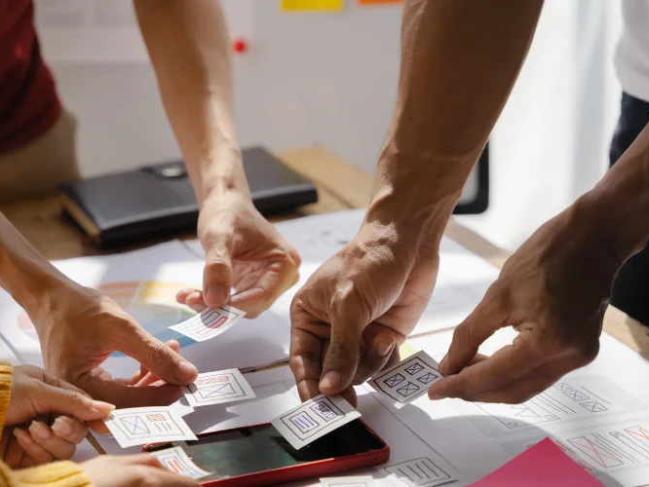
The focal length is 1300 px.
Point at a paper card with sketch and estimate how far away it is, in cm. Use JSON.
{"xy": [147, 427], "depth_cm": 67.4}
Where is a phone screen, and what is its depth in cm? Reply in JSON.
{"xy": [270, 450], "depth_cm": 66.6}
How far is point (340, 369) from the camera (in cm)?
71.8
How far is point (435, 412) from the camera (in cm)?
72.3
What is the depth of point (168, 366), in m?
0.726
